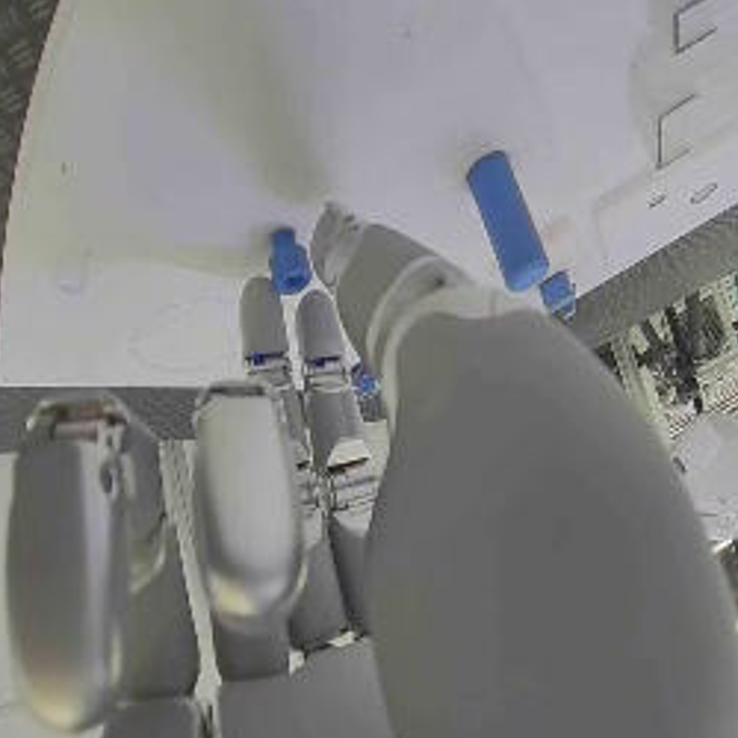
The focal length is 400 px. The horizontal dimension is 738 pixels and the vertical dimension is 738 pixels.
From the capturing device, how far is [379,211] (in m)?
0.156

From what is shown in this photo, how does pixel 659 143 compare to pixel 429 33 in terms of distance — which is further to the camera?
pixel 659 143

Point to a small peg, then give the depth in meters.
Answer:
(287, 261), 0.128 meters

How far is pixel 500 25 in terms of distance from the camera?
9.4 cm

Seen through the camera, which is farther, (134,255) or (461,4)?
(134,255)

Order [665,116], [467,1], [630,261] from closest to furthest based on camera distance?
[467,1]
[665,116]
[630,261]

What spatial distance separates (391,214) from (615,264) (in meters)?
0.235

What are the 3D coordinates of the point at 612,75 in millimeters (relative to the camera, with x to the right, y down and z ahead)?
(87, -90, 115)

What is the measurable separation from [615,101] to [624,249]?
16.6 centimetres

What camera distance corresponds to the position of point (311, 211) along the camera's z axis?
143mm

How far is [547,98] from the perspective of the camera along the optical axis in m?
0.123

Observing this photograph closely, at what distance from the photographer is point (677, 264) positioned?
362 millimetres

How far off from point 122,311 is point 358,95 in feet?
0.393

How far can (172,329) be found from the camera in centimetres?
18.1

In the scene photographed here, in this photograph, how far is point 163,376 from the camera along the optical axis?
0.717 feet

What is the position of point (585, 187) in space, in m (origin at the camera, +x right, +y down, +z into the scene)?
(0.110, -0.077, 0.177)

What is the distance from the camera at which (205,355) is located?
215mm

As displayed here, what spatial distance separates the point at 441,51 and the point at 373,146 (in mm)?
34
